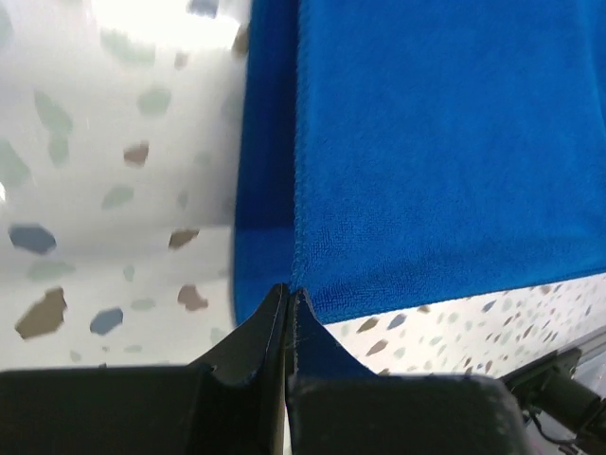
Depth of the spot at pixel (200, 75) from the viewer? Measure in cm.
around 15.7cm
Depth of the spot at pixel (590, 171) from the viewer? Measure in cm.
around 25.3cm
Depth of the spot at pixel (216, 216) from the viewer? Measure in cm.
around 18.5cm
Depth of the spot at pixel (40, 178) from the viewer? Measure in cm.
around 14.2cm
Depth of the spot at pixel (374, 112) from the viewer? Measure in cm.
around 19.1cm
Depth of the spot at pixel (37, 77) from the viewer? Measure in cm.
around 13.0cm
